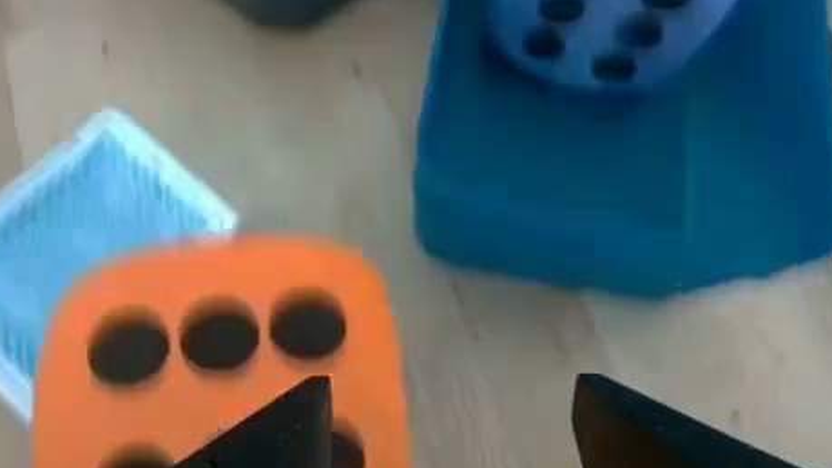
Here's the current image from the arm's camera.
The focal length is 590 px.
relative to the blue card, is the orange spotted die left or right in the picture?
Right
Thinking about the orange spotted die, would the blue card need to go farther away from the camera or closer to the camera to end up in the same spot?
Closer
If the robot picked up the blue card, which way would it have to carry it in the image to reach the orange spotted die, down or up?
Down
